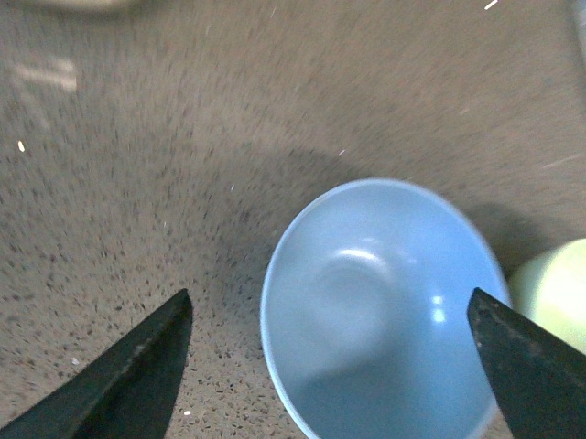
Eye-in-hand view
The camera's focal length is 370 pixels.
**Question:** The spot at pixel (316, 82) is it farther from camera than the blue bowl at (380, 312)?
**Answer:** Yep.

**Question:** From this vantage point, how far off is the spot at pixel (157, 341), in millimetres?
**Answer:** 79 millimetres.

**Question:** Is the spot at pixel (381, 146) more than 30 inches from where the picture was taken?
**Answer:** Nope.

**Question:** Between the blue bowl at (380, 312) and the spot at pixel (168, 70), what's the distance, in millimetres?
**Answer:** 231 millimetres.

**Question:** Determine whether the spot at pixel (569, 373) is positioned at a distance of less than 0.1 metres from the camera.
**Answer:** Yep.

